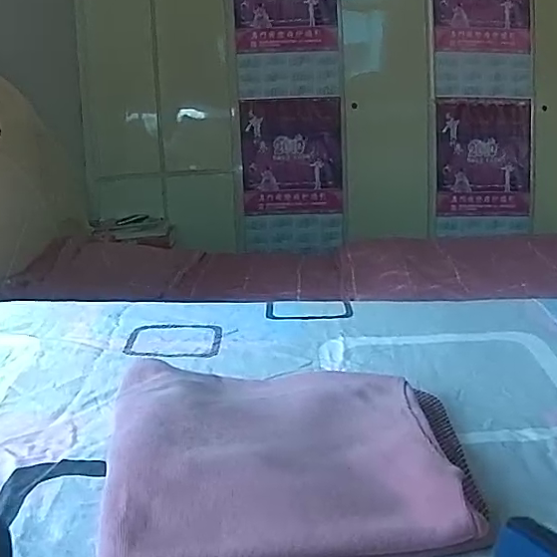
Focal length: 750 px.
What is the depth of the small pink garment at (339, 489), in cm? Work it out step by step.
Real span ≈ 23.6 cm
Edges: (106, 475), (467, 497)
Apparent span = √((467 - 106)² + (497 - 475)²) = 362 px
Depth = focal length · real span / apparent span = 750 · 23.6 / 362 = 48.9 cm
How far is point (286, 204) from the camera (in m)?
2.830
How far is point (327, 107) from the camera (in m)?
2.690
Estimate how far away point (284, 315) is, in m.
0.907
